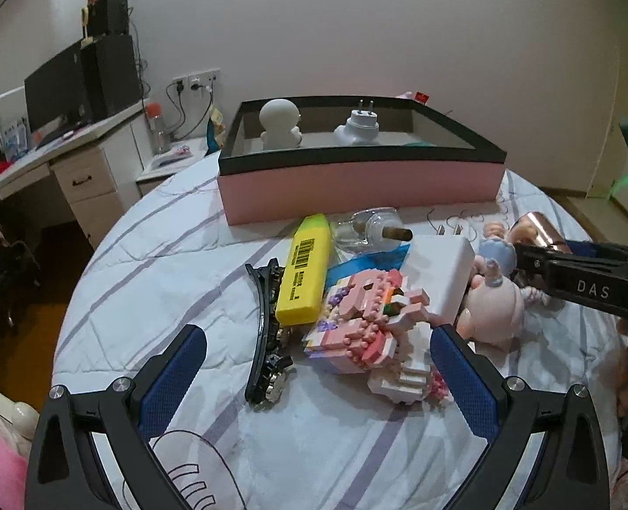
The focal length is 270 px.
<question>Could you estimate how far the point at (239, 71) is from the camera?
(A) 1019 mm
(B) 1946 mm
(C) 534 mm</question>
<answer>A</answer>
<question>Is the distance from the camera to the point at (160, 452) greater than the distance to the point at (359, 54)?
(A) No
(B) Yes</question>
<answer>A</answer>
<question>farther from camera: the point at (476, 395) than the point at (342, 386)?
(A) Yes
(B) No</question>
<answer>B</answer>
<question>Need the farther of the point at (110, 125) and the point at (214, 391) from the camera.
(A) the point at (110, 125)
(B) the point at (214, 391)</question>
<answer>A</answer>
